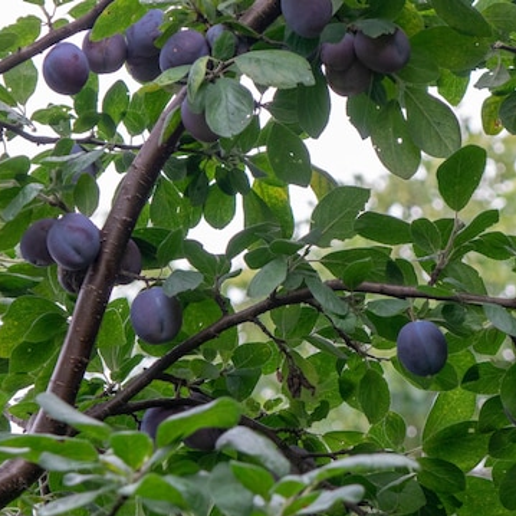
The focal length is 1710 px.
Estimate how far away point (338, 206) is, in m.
1.436
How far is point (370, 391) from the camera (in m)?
1.548
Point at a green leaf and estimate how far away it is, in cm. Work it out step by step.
Position in the image: (199, 420)
Edge pixels: (157, 434), (240, 407)
Size in the image = sqrt((240 - 157)^2 + (434 - 407)^2) = 87 px
Actual size ≈ 5.8 cm
Distance from the camera = focal length * actual size / size in the image = 1710 * 5.8 / 87 = 114.0 cm
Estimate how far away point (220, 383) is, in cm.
154.2
